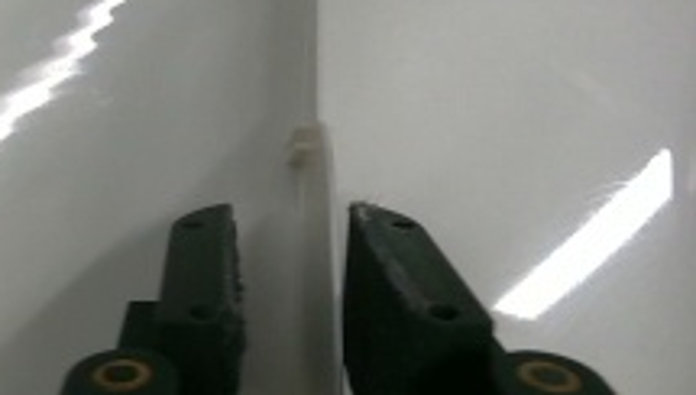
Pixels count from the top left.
<question>Estimate the camera's range to point 309,354. Give it in inches.</question>
<answer>~4.2 inches</answer>
<question>Does point 254,182 lie farther from the camera than point 419,393? (Y/N)</question>
<answer>Y</answer>
<question>camera to point 403,1 distance pls
Give it in inches.</question>
<answer>~5.3 inches</answer>
<question>Range to point 140,147? Give it in inches.</question>
<answer>~4.9 inches</answer>
<question>Quick one: depth of point 273,231? Give it in inches.</question>
<answer>~5.0 inches</answer>
